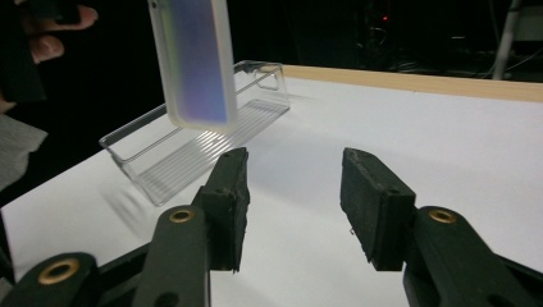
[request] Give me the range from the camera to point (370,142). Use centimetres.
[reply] 33.1
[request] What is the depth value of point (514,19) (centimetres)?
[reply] 124.3
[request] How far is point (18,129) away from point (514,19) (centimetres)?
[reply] 174.7
